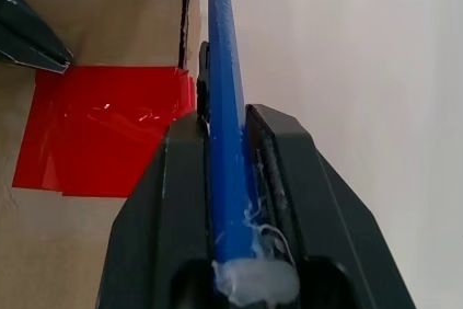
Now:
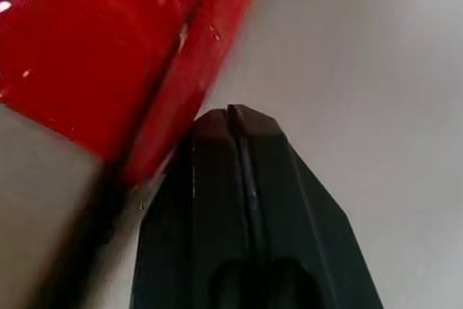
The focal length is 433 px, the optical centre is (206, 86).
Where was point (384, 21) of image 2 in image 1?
[297, 52]
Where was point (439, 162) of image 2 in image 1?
[358, 124]
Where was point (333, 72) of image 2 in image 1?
[278, 93]
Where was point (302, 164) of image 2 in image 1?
on the gripper
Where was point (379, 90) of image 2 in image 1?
[308, 94]
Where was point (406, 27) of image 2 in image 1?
[312, 51]
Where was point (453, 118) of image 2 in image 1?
[357, 95]
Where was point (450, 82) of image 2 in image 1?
[348, 74]
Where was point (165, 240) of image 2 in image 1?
on the gripper
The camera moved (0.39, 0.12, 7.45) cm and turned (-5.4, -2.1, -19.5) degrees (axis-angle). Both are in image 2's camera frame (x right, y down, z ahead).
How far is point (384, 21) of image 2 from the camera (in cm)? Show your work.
Same point in image 1: (297, 52)
Lens distortion: small
With the camera's turn undone = (297, 52) rotated by (5.4, 2.1, 19.5) degrees = (327, 47)
Disparity in x = 327 − 384 = -57 px
Pixels from centre = 327 − 206 = 121 px
Depth = (focal length × move right − pixels from centre × move ahead) / disparity = (433 × 0.39 − 121 × 7.45) / (-57) = (168.87 − 901.45) / (-57) = -732.58 / (-57) = 12.9 cm
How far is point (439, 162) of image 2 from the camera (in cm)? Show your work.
Same point in image 1: (358, 124)
Lens distortion: small
With the camera's turn undone = (358, 124) rotated by (5.4, 2.1, 19.5) degrees = (360, 135)
Disparity in x = 360 − 439 = -79 px
Pixels from centre = 360 − 206 = 154 px
Depth = (focal length × move right − pixels from centre × move ahead) / disparity = (433 × 0.39 − 154 × 7.45) / (-79) = (168.87 − 1147.3) / (-79) = -978.43 / (-79) = 12.4 cm
